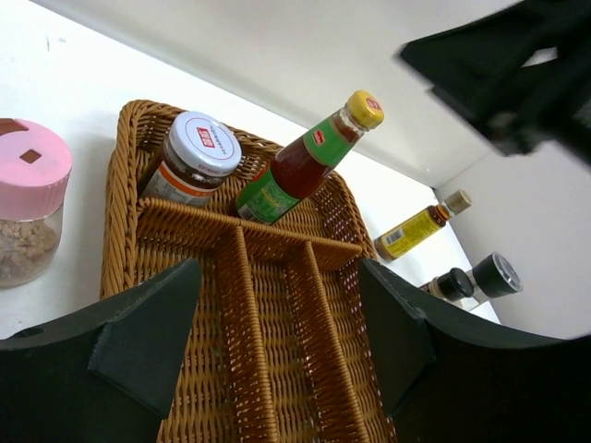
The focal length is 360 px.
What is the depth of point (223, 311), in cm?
31.4
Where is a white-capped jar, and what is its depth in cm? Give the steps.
Pixel: (199, 152)
Edges: (162, 149), (222, 183)
Span in pixels = sqrt((222 - 162)^2 + (183 - 149)^2) = 69 px
Actual span: about 5.5 cm
Distance from the camera = focal length * actual span / span in pixels = 360 * 5.5 / 69 = 28.7 cm
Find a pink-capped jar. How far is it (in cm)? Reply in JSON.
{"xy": [35, 157], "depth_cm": 19.2}
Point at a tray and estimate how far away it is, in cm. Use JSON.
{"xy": [278, 369], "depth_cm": 33.1}
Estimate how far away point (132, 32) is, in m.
0.49
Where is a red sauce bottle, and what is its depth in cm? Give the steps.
Pixel: (300, 166)
Edges: (292, 142), (326, 176)
Span in pixels = sqrt((326 - 292)^2 + (176 - 142)^2) = 48 px
Actual span: about 4.4 cm
Distance from the camera = focal length * actual span / span in pixels = 360 * 4.4 / 48 = 33.0 cm
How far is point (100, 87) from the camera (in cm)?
39.6
